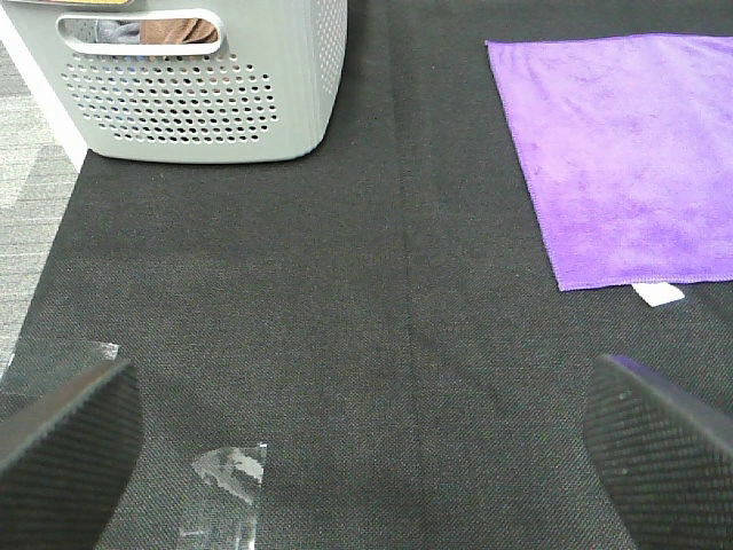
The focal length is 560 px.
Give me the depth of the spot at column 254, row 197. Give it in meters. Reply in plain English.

Measured from the camera, the spot at column 254, row 197 is 0.478 meters away.

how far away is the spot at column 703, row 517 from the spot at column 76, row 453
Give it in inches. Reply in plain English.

The vector from the spot at column 76, row 453 to the spot at column 703, row 517 has a length of 3.9 inches.

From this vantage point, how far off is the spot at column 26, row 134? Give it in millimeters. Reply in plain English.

Measured from the camera, the spot at column 26, row 134 is 1494 millimeters away.

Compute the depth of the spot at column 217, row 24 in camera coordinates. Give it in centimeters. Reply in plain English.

The spot at column 217, row 24 has a depth from the camera of 36.8 centimeters.

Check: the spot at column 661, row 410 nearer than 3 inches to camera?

No.

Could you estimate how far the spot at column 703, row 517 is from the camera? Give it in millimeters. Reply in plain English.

In this image, the depth of the spot at column 703, row 517 is roughly 85 millimeters.

